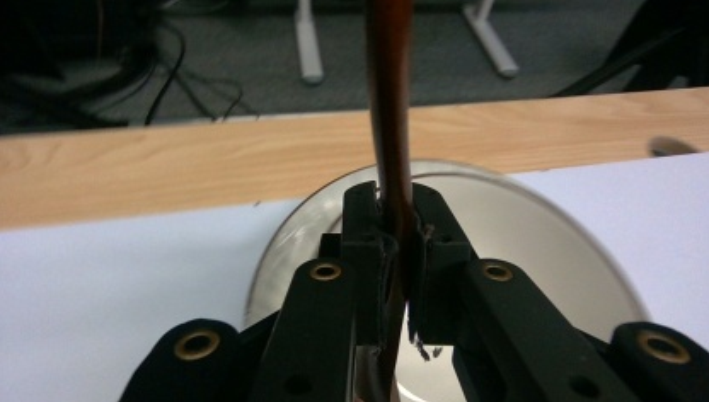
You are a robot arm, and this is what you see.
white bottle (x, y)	No white bottle visible.
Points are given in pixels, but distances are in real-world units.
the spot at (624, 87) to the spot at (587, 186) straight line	1360 mm.
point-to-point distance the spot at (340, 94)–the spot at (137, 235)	1124 mm.
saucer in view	True.
